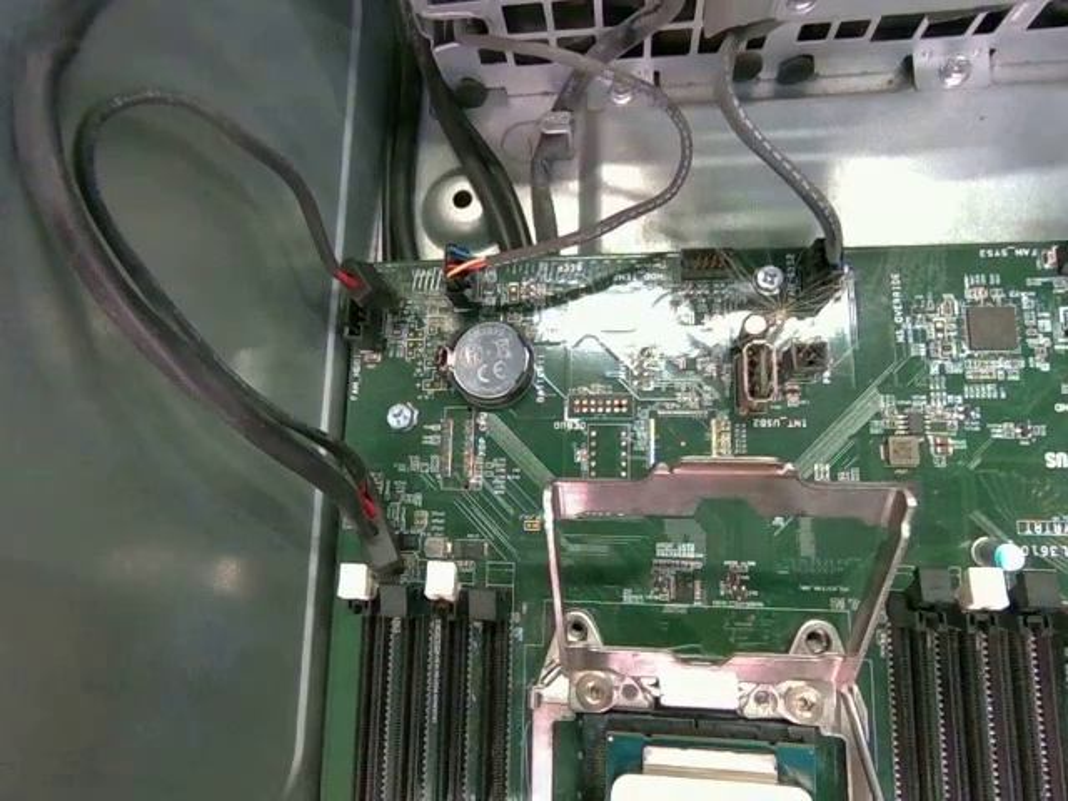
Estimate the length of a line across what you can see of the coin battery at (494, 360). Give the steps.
Physical size: about 1.9 cm
Edge pixels: (462, 393), (521, 334)
Size in pixels = sqrt((521 - 462)^2 + (393 - 334)^2) = 83 px
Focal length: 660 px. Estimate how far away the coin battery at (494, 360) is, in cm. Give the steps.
Distance = focal length * physical size / size in pixels = 660 * 1.9 / 83 = 15.1 cm
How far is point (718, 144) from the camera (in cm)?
18.0
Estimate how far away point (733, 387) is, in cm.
15.6
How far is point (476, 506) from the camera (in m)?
0.157
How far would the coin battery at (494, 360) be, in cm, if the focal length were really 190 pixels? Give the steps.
Distance = focal length * physical size / size in pixels = 190 * 1.9 / 83 = 4.3 cm
